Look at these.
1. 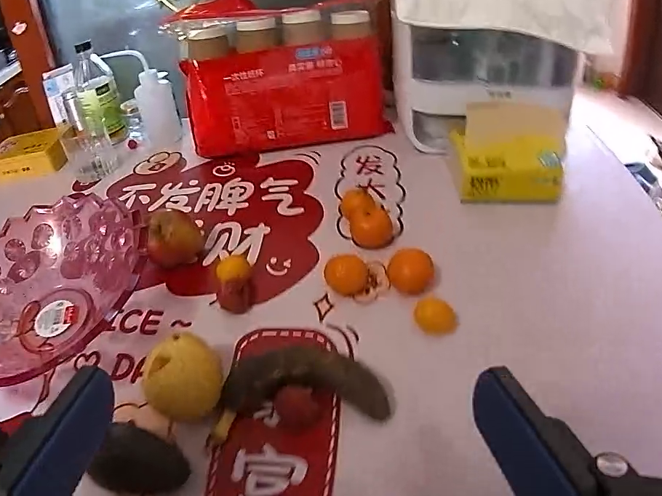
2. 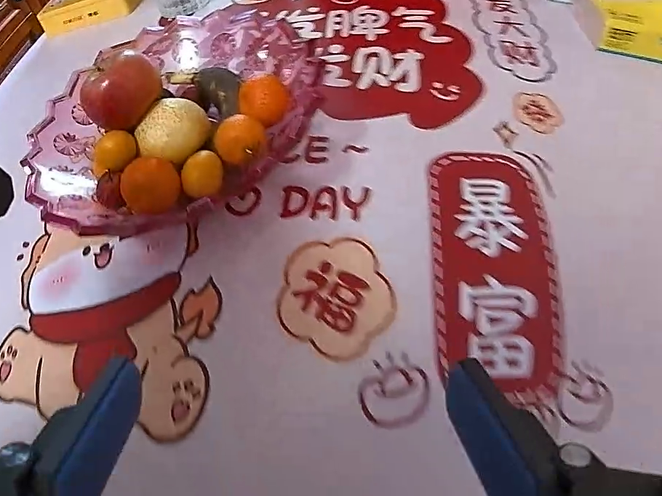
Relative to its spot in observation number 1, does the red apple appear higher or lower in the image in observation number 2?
higher

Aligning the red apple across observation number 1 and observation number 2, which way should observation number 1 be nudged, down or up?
up

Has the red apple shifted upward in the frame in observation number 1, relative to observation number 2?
no

